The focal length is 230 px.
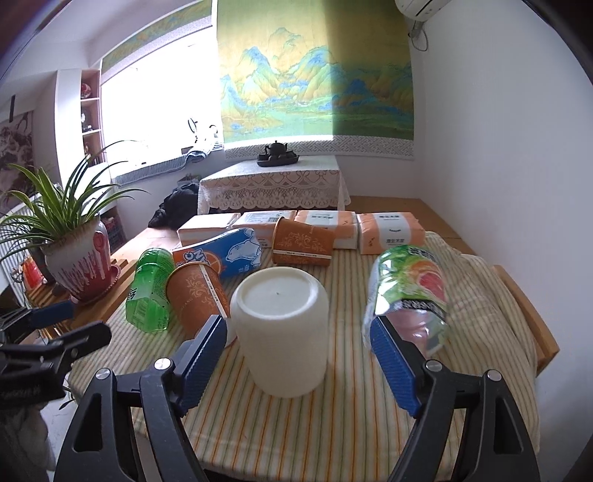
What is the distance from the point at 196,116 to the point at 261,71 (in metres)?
1.123

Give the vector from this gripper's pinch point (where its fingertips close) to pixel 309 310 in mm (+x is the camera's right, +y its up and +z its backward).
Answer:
(6, 3, -14)

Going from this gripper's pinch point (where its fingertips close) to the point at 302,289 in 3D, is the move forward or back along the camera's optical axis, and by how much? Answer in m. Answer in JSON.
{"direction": "forward", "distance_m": 0.032}

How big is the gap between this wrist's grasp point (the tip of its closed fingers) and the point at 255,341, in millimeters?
37

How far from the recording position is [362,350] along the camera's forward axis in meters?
0.218

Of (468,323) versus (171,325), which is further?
(171,325)

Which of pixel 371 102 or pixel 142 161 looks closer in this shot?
pixel 371 102

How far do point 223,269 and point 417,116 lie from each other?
1.781 meters

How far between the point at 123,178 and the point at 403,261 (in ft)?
8.738

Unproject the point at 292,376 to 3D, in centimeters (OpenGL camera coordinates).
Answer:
(-0.4, -9.1, -15.8)

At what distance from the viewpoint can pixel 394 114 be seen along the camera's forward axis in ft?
4.404

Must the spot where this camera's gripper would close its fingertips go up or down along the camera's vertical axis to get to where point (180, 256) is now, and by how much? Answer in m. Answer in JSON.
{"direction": "up", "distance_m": 0.037}

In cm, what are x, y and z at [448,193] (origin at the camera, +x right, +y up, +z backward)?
(95.2, 40.2, -117.7)

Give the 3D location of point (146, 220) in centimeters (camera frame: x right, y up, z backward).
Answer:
(-160.4, 38.9, -203.3)

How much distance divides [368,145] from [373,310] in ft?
5.425

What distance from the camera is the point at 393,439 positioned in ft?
0.426

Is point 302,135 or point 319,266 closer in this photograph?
point 319,266

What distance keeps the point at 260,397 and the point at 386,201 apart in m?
1.682

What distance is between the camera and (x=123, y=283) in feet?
1.239

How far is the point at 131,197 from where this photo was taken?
188.9cm

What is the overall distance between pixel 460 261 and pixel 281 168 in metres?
0.961

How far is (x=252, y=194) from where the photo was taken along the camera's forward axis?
1.084m

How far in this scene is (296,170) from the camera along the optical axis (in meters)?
1.019

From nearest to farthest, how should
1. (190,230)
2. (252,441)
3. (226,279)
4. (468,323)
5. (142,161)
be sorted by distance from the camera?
(252,441) < (468,323) < (226,279) < (190,230) < (142,161)

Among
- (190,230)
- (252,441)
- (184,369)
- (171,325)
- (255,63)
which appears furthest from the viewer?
(255,63)

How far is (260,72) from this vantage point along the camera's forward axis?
1278mm

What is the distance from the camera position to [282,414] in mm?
163
